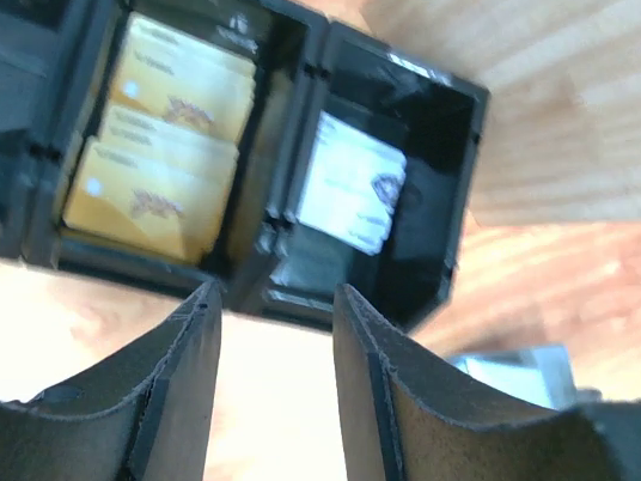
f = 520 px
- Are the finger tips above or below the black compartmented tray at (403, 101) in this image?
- Below.
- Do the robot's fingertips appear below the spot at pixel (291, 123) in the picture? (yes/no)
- Yes.
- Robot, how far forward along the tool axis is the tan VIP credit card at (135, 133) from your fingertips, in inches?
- Approximately 6.7 in.
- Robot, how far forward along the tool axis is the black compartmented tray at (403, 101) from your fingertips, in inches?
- Approximately 8.6 in.
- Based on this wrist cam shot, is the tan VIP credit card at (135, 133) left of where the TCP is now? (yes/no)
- Yes.
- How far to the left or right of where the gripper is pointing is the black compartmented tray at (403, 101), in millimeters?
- Right by 86 mm.
